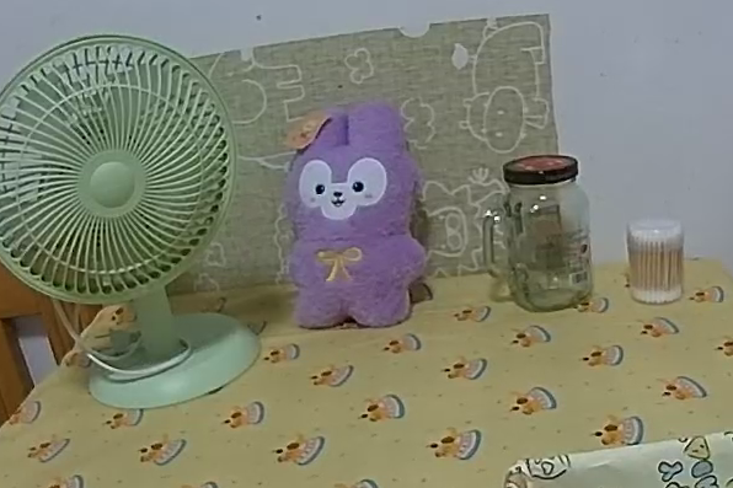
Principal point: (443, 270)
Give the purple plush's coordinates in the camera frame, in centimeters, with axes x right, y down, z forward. (-8.4, -11.0, 73.8)
